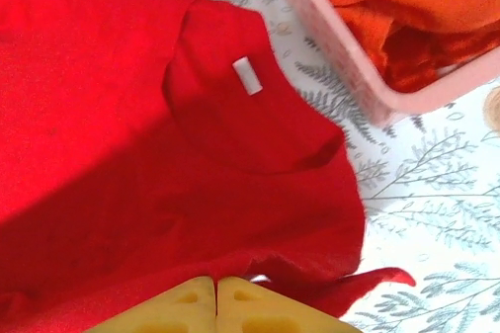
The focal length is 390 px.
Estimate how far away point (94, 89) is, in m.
0.303
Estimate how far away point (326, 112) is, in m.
0.262
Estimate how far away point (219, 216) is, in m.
0.252
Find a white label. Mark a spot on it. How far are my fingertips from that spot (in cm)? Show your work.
Where the fingertips would meet: pixel (215, 295), depth ≈ 9.3 cm
White label: pixel (243, 67), depth ≈ 26.8 cm
Forward = object depth − fingertip depth = 26.8 − 9.3 = 17.5 cm
Right of the fingertips ≈ 2.2 cm
Down from the fingertips ≈ -9.2 cm
Straight-line distance = √(forward² + right² + down²) = √(17.5² + 2.2² + (-9.2)²) = 19.9 cm
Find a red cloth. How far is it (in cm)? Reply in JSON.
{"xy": [87, 163], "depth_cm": 29.1}
